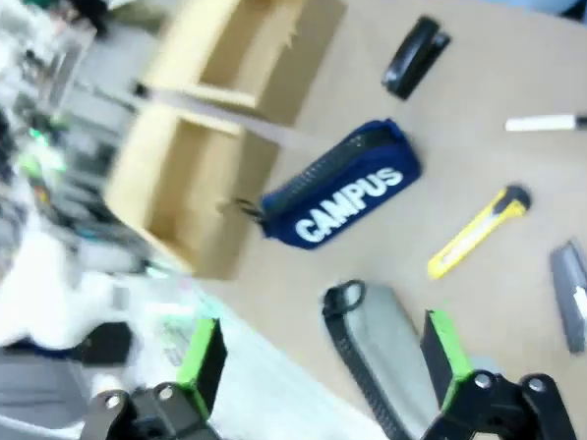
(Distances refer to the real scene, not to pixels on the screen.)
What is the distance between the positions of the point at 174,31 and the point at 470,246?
0.765m

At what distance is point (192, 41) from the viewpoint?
0.667 m

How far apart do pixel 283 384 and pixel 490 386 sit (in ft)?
2.112

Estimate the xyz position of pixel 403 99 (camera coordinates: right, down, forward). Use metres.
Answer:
(0.148, -0.164, 0.452)

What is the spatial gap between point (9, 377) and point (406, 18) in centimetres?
390.3

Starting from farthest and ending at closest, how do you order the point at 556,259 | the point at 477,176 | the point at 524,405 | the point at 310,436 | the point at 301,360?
the point at 310,436
the point at 301,360
the point at 477,176
the point at 556,259
the point at 524,405

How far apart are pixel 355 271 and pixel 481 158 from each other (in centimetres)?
21.5

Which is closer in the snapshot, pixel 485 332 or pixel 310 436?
pixel 485 332

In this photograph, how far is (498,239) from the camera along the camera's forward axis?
354 millimetres

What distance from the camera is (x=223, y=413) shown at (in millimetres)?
753

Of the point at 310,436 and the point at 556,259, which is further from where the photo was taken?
the point at 310,436

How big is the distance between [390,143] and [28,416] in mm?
3534

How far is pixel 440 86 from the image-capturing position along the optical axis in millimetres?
425

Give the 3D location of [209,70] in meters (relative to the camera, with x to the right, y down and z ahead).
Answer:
(-0.156, -0.280, 0.619)

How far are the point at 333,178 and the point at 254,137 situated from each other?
6.95 inches

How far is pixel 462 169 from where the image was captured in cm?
39.3

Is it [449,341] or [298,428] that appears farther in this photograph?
[298,428]

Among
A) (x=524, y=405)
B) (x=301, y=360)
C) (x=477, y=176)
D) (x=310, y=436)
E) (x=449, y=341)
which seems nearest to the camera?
(x=524, y=405)

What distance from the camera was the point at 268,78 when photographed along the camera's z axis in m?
0.495

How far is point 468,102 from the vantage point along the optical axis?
0.399m

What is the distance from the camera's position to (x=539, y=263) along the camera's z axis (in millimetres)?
320

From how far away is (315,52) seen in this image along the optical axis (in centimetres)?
53.4

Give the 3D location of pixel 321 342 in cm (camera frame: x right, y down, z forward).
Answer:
(3.8, 16.9, 47.4)
